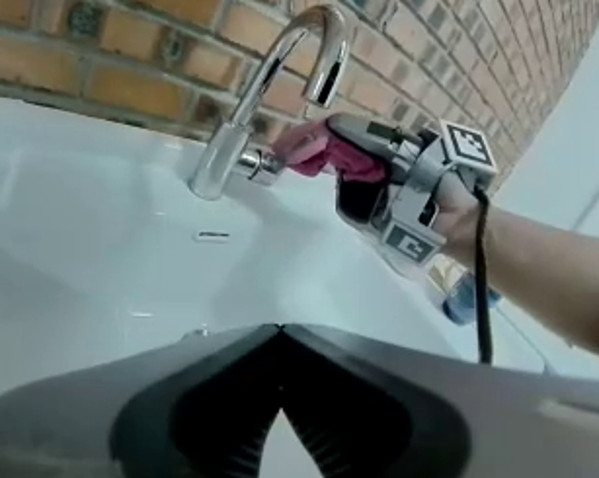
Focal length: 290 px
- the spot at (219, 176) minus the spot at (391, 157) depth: 5.1 cm
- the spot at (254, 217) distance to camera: 40.9 cm
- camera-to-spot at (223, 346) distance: 9.1 cm
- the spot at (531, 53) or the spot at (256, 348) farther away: the spot at (531, 53)
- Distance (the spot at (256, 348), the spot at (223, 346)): 1.0 cm
